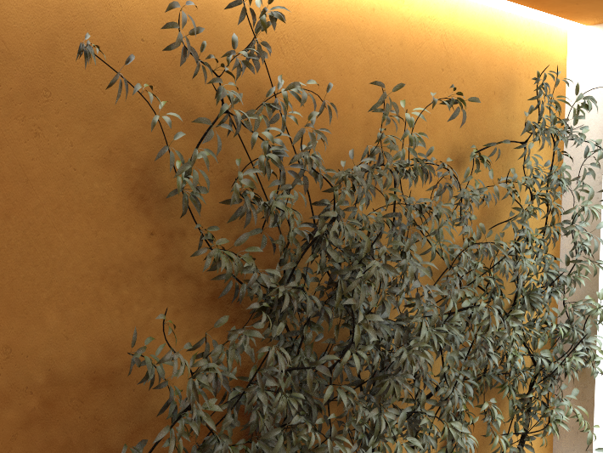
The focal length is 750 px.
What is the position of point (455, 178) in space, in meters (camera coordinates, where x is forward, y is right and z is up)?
(3.44, 0.70, 0.22)

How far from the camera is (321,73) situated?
3329mm

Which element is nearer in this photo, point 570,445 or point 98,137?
point 98,137

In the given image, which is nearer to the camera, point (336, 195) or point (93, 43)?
point (93, 43)

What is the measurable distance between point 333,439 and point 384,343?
0.51 m

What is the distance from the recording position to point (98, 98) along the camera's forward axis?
2692mm

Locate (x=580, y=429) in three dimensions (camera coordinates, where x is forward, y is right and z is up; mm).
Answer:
(4369, 1586, -1155)

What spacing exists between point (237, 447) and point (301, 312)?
22.7 inches

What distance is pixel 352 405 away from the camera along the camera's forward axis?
2.89m

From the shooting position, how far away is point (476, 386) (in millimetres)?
3798

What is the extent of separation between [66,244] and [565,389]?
311cm

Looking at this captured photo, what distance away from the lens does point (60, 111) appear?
2.61 meters

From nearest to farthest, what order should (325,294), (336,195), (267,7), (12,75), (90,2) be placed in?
(12,75) < (90,2) < (336,195) < (267,7) < (325,294)

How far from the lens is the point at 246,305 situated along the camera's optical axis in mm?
3123

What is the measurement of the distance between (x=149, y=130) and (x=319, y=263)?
0.86 meters

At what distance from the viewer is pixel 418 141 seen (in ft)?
11.4

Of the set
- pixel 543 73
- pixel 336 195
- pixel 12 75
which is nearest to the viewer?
pixel 12 75

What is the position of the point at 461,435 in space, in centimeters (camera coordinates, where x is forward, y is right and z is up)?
(334, 70, -91)

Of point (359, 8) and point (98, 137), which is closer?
point (98, 137)

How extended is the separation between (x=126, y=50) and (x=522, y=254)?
2199mm

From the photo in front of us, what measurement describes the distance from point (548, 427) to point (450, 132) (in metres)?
1.58

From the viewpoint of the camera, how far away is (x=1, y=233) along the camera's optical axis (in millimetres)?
2495

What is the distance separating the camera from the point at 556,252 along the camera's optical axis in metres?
4.47
